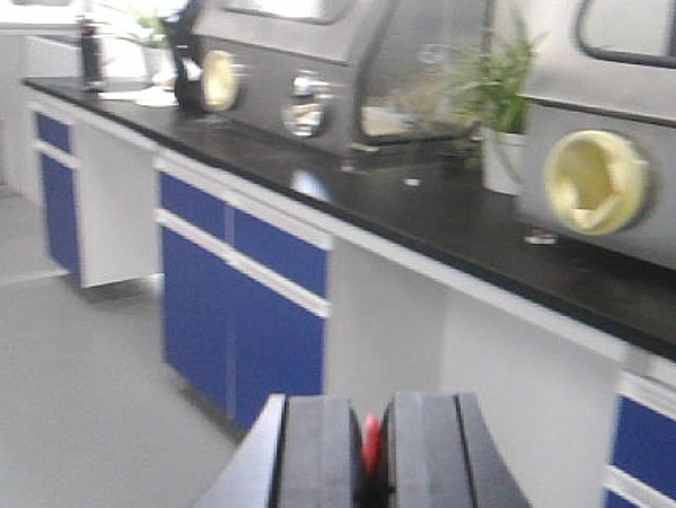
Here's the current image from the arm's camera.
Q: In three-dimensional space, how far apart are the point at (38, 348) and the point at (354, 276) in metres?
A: 1.36
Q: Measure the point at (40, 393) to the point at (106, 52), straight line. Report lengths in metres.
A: 1.13
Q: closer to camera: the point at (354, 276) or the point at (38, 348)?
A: point at (354, 276)
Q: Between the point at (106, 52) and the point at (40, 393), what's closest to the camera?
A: point at (40, 393)
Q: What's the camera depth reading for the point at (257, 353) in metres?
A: 1.84
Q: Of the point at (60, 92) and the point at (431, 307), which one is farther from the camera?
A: point at (60, 92)
